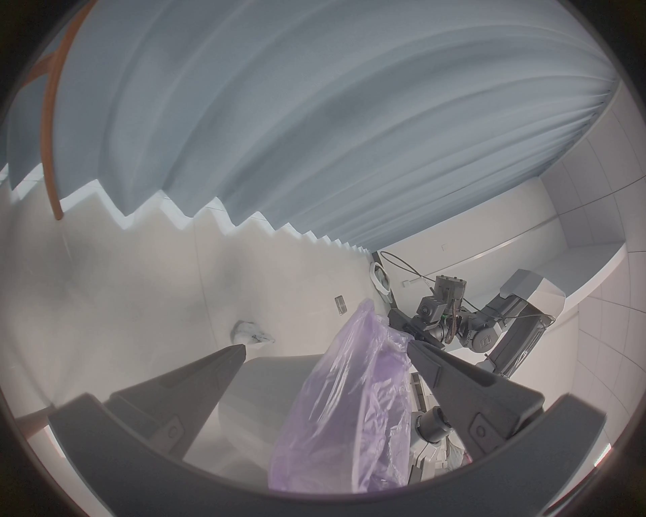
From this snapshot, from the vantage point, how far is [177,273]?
0.388 metres

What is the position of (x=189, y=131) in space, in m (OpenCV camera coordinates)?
(-0.292, -0.278, 0.266)

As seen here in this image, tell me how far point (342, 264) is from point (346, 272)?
2.96 inches

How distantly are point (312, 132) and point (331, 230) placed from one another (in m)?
0.735

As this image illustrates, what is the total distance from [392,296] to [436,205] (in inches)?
54.46

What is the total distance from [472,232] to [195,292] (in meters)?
2.689

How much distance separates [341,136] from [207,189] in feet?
1.197

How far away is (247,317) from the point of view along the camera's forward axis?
0.535 metres

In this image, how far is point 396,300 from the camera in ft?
7.452

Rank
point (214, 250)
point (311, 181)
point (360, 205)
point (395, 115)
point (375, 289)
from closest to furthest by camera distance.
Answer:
point (395, 115) < point (214, 250) < point (311, 181) < point (360, 205) < point (375, 289)

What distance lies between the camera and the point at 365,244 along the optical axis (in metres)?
1.802

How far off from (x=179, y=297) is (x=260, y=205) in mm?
373

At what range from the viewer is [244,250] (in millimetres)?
627

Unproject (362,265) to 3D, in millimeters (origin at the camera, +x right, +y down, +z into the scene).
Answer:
(427, 72, 1852)

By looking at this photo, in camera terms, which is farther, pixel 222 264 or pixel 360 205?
pixel 360 205

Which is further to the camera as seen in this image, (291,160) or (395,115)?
(291,160)

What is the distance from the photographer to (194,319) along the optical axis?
0.385m

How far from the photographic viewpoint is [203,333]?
39.3 centimetres

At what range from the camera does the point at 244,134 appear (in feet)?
0.930

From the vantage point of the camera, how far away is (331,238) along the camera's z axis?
1.279 metres

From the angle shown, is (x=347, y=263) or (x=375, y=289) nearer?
(x=347, y=263)

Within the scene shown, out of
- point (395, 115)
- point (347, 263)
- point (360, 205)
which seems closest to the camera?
point (395, 115)

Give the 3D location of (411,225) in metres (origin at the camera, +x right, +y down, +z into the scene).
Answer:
(0.897, -0.337, 1.621)
